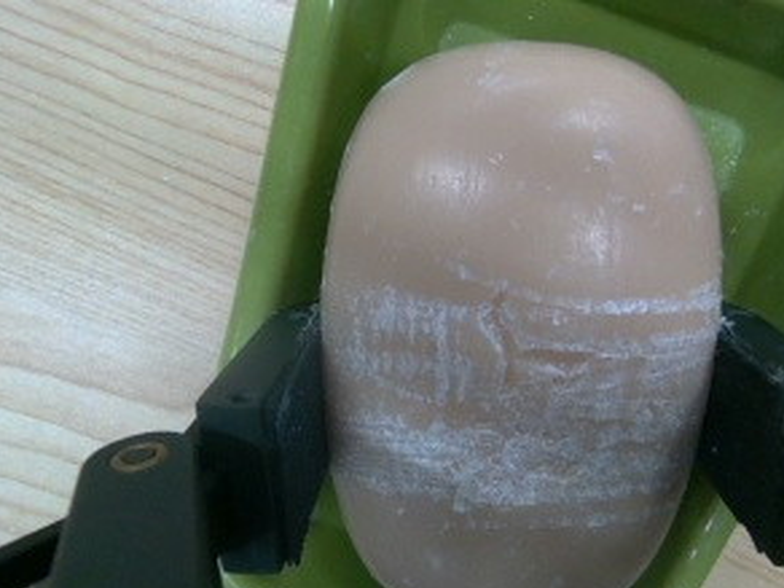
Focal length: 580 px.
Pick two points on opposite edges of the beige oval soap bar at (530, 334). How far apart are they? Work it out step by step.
Actual size ≈ 5.4 cm
Endpoints: (323, 334), (715, 334)
Size in the image = 715 − 323 = 392 px
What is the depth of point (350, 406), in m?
0.081
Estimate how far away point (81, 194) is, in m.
0.121
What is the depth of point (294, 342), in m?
0.080
